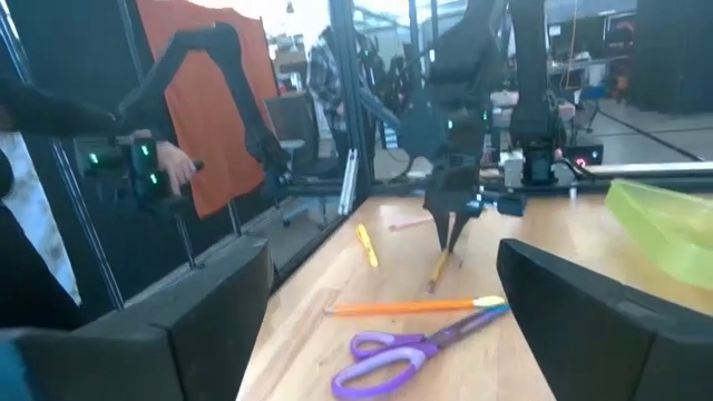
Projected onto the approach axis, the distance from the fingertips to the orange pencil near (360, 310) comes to twenty-five centimetres.
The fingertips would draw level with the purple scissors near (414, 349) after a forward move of seventeen centimetres.
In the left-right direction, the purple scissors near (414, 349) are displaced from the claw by four centimetres to the right.
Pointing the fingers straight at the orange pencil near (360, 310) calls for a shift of one centimetre to the left and twenty-one centimetres down.
